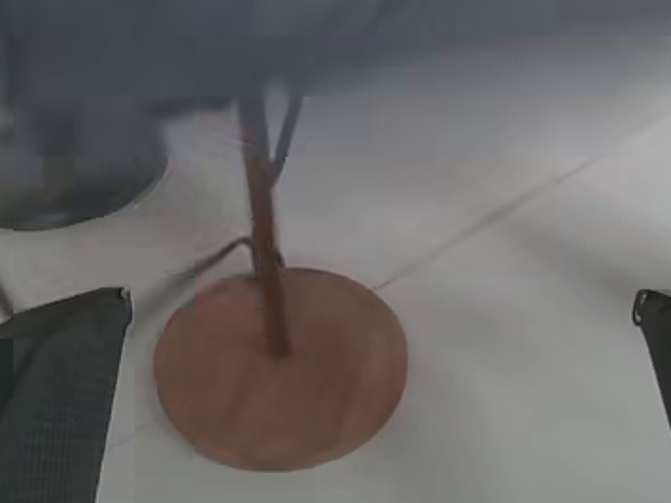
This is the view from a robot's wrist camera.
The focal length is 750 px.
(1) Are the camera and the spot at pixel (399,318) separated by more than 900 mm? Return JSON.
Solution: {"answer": false}
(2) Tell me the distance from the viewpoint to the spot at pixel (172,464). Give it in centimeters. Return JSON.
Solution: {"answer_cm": 35.5}
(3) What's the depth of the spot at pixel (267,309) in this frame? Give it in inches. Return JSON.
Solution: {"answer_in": 14.8}
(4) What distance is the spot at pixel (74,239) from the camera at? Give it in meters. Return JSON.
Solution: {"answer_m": 0.485}
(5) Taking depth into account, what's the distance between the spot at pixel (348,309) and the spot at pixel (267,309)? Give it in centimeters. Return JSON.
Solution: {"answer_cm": 6.2}
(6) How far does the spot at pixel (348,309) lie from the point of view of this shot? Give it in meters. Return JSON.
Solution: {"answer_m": 0.422}
